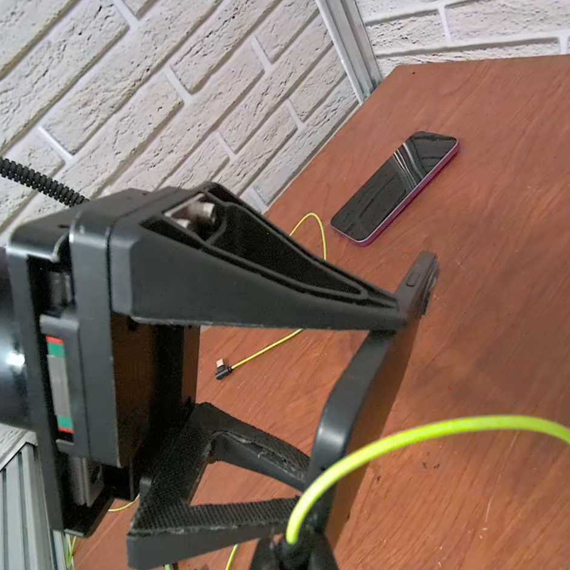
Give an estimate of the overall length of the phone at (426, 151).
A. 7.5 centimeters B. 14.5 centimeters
B
